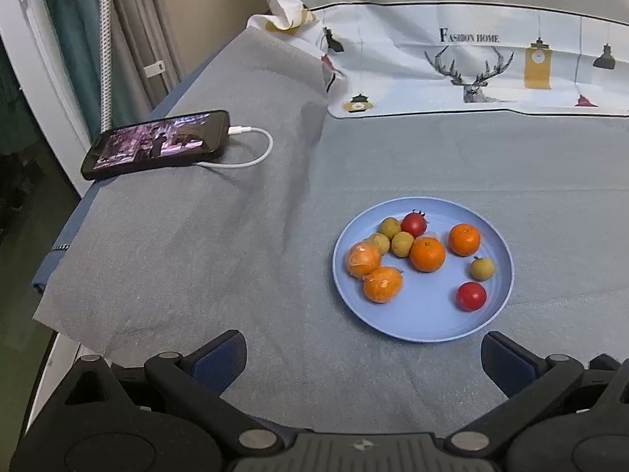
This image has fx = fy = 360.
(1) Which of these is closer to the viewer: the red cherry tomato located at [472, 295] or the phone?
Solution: phone
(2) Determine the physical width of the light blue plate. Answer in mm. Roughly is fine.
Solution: 200
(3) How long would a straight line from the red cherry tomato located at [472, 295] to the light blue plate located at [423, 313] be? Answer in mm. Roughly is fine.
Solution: 54
